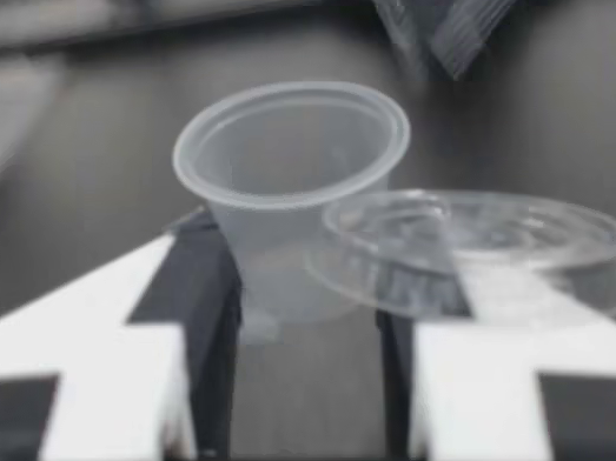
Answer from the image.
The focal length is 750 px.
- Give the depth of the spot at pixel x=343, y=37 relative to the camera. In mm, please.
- Roughly 586 mm from the viewpoint.
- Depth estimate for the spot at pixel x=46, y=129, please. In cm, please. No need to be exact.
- I'd estimate 56 cm.
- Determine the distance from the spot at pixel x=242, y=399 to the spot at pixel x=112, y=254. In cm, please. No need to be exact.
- Close to 14 cm.
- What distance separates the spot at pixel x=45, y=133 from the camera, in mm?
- 559 mm.
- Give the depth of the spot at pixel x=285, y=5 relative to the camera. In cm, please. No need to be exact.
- I'd say 62 cm.
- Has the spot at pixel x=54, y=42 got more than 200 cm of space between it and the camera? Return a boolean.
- False
